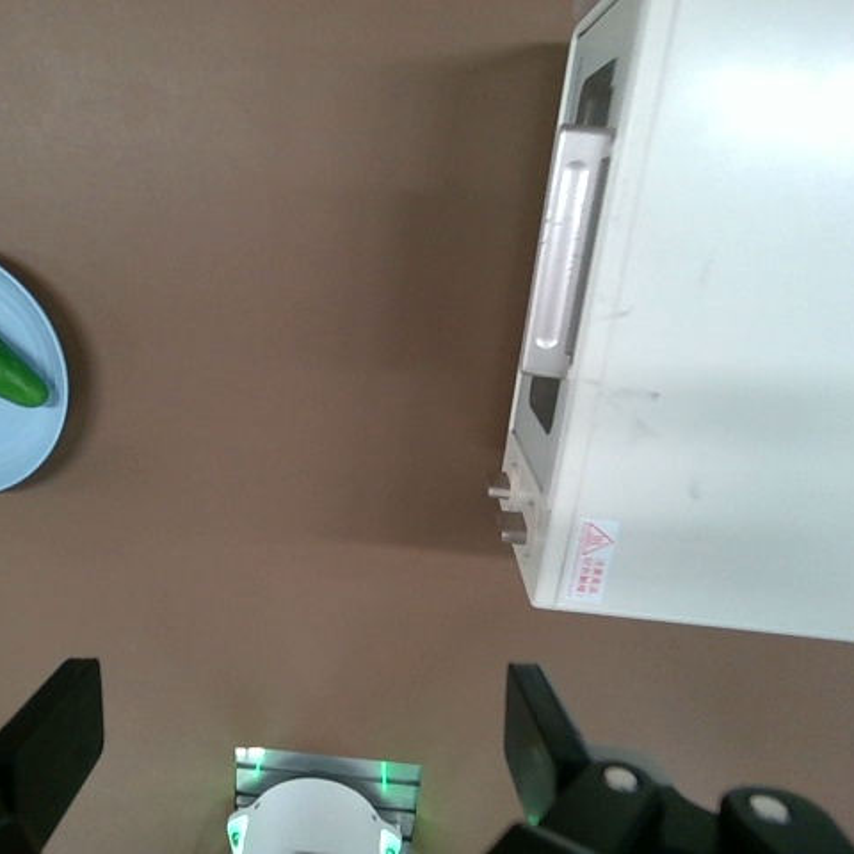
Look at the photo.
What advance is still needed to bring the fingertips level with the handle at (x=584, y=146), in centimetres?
22.3 centimetres or so.
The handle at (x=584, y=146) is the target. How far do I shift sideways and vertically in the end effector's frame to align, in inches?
To center the handle at (x=584, y=146) on the tool axis, the gripper moves 4.9 inches to the right and 6.8 inches up.
